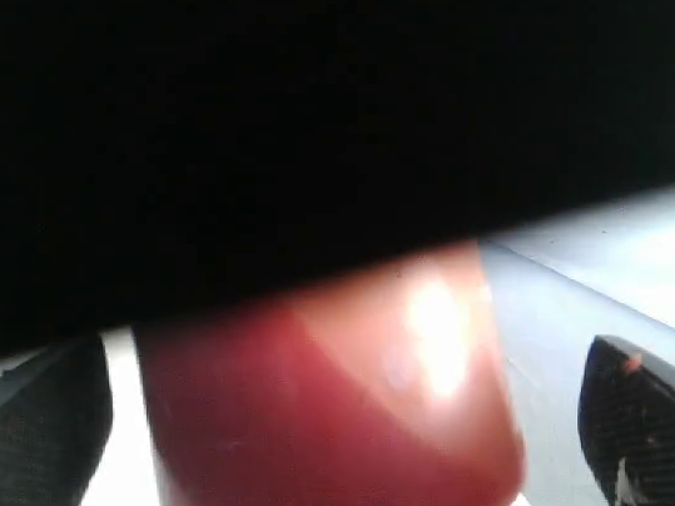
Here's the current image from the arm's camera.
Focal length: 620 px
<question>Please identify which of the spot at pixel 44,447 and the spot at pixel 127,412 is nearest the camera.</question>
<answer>The spot at pixel 44,447.</answer>
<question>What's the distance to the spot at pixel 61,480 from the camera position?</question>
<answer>10.4 cm.</answer>
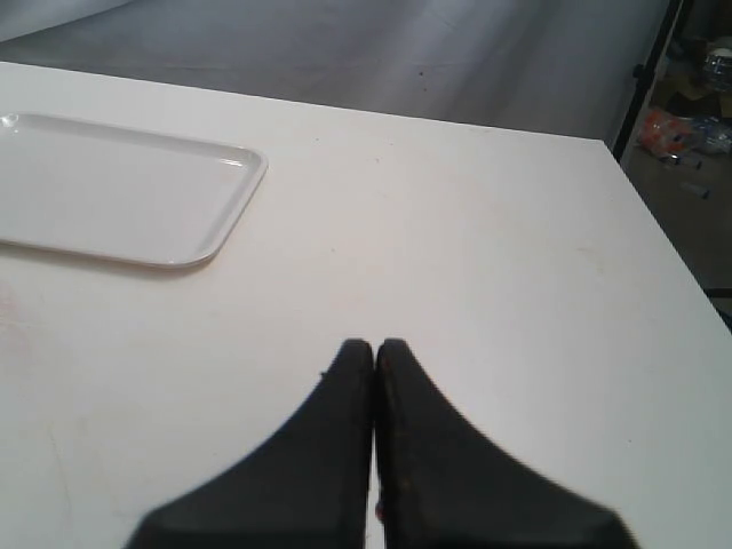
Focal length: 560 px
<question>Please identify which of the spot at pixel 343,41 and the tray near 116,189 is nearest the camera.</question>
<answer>The tray near 116,189.</answer>
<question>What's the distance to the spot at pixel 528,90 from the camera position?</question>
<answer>133.0 cm.</answer>
